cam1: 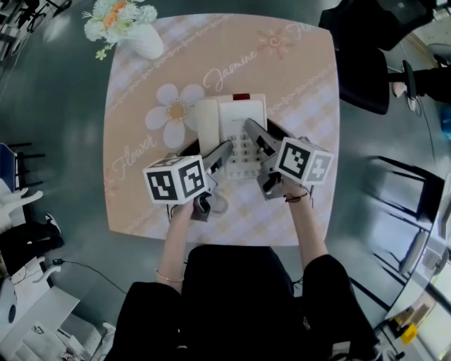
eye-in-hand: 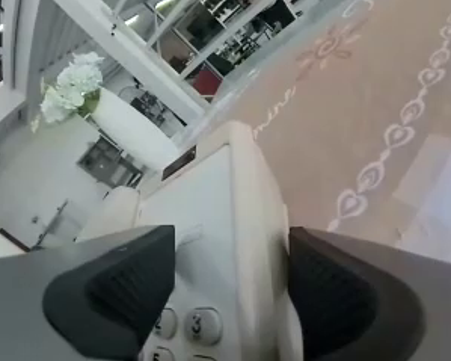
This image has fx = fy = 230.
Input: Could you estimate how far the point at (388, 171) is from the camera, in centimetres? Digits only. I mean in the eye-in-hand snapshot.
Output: 11.5
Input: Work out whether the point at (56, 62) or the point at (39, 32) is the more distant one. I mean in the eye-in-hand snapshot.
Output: point at (56, 62)
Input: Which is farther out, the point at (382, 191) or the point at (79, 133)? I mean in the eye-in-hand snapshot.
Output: point at (79, 133)
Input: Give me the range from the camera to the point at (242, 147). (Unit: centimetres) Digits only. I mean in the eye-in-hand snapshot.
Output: 10.4
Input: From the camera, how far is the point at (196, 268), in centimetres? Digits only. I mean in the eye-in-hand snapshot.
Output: 10.3
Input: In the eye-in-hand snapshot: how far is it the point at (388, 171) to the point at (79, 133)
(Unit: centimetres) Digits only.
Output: 554.5
